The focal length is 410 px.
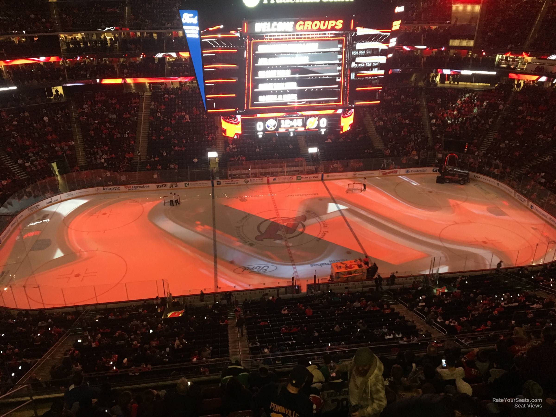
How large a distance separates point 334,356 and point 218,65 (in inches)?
688

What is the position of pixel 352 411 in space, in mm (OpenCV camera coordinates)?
(983, 2691, 5383)

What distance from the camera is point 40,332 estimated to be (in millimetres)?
14492

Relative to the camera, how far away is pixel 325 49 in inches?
891

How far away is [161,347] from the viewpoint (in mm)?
13000

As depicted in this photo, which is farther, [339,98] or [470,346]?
[339,98]

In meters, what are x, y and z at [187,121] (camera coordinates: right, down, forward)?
(-8.40, -8.12, 37.62)

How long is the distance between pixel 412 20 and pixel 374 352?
40478 mm

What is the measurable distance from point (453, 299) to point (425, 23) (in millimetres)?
35272

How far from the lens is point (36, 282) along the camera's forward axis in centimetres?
2027

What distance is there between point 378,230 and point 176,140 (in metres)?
19.6

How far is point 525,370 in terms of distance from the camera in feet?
19.9

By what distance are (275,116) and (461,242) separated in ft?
44.0

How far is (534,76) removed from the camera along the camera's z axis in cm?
3669

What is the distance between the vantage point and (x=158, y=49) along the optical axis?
3906cm

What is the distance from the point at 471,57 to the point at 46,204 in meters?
38.7

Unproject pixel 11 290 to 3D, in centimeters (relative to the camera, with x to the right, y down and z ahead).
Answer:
(-1205, 369, 1833)

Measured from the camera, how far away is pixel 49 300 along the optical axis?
60.3ft

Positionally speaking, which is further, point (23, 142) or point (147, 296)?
point (23, 142)

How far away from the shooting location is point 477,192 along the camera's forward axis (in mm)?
31375

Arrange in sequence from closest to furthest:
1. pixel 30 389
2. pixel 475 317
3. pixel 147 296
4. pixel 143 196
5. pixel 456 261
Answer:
1. pixel 30 389
2. pixel 475 317
3. pixel 147 296
4. pixel 456 261
5. pixel 143 196

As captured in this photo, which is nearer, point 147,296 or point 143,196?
point 147,296

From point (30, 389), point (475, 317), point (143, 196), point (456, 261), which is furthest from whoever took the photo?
point (143, 196)
